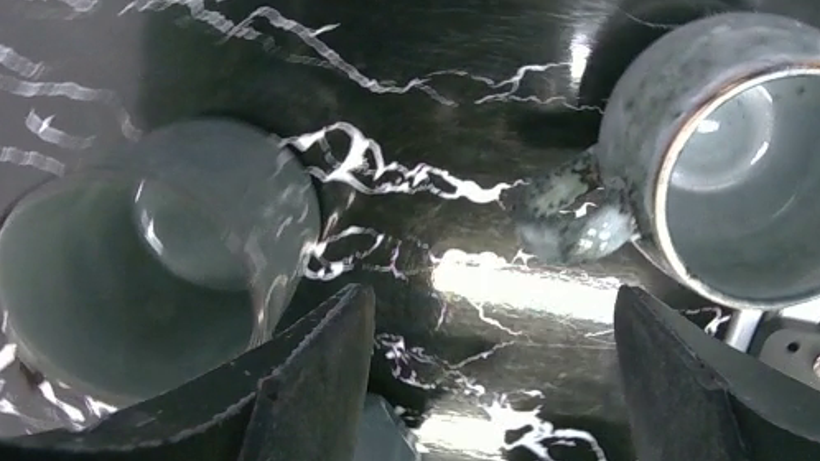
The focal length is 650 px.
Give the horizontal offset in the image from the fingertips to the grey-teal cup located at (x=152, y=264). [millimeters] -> Something like 153mm left.
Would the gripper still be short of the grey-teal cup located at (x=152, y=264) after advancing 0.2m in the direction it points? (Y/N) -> N
